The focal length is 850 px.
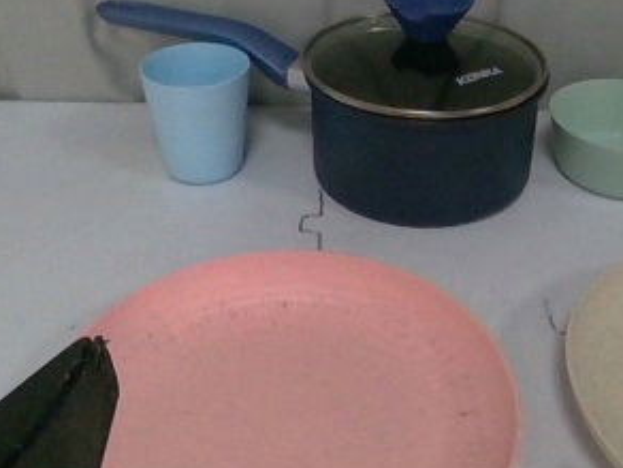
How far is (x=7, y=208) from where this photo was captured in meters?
0.602

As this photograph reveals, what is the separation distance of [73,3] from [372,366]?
37.7 centimetres

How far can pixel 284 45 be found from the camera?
62.7 cm

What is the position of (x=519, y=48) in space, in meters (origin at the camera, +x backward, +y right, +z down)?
(-0.581, 0.146, -0.130)

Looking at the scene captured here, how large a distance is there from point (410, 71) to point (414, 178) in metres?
0.073

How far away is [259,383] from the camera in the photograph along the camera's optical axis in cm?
45.7

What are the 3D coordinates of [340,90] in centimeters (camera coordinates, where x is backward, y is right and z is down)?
(-54.0, 1.9, -9.2)

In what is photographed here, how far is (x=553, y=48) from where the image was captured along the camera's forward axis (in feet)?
2.162

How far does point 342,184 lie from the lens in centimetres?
58.3

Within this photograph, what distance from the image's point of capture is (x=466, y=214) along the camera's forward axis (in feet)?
1.875

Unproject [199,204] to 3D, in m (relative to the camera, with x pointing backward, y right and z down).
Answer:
(-0.603, -0.077, -0.022)

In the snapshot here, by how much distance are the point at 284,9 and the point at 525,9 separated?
7.31 inches

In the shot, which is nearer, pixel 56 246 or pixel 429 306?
pixel 429 306

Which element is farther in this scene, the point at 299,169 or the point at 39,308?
the point at 299,169

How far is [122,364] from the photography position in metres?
0.459

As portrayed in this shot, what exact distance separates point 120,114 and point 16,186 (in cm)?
12.3

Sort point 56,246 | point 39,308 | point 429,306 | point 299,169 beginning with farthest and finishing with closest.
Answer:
point 299,169, point 56,246, point 39,308, point 429,306

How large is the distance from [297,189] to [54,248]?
170 mm

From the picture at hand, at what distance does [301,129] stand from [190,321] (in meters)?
0.246

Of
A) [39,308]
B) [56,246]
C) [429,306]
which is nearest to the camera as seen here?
[429,306]

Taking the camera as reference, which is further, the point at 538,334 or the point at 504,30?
the point at 504,30

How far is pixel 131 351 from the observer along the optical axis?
46.4 centimetres

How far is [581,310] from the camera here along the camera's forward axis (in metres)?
0.462
